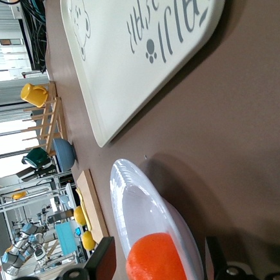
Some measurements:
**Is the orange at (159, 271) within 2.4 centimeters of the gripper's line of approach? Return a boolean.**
false

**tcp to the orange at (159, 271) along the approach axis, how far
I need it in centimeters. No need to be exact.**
4 centimeters

